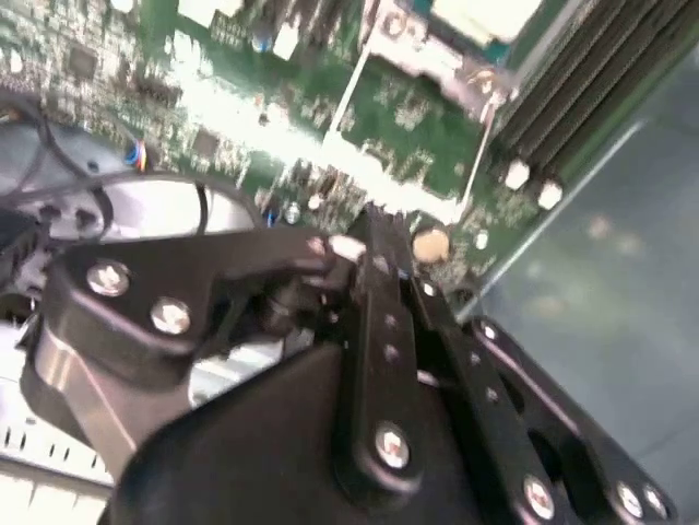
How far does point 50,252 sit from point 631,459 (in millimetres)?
247

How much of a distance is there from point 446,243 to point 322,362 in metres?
0.160

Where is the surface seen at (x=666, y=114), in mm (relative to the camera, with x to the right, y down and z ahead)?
(134, -61, 179)

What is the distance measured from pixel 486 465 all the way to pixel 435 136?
161 mm

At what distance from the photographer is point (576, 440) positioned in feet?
0.301

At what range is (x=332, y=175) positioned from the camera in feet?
0.686

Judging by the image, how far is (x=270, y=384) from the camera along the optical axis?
70 millimetres

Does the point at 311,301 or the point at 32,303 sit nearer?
the point at 311,301

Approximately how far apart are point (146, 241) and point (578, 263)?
0.176 m

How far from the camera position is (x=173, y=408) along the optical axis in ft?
0.219

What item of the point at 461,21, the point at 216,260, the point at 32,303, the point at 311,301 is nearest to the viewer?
the point at 216,260

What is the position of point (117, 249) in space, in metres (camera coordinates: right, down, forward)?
(-0.040, -0.002, 0.076)

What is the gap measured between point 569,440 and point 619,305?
4.81 inches

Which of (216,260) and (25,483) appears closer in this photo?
(216,260)

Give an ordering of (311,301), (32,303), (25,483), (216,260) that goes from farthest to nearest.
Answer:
(25,483)
(32,303)
(311,301)
(216,260)

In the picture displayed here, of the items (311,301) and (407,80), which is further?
(407,80)

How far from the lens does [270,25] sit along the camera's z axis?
0.163 meters

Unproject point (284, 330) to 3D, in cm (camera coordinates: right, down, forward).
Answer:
(-1.6, 1.8, 10.8)

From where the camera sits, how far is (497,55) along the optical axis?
0.177 m

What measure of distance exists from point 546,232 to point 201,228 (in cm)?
17.8

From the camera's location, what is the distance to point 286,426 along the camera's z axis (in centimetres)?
6.4

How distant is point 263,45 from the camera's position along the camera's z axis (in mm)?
169

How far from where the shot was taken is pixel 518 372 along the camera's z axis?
0.106 meters
